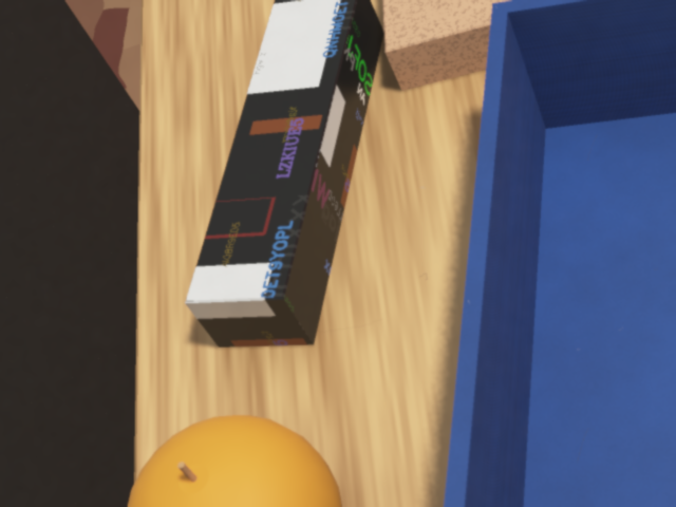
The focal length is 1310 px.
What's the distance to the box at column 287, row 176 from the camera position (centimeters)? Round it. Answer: 57 cm
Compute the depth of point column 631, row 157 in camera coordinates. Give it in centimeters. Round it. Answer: 55 cm
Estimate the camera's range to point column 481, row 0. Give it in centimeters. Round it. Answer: 61 cm
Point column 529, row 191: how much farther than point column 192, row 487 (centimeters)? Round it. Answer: 9 cm
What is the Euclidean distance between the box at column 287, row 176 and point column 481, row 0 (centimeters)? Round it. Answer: 13 cm
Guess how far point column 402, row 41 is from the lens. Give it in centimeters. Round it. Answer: 61 cm
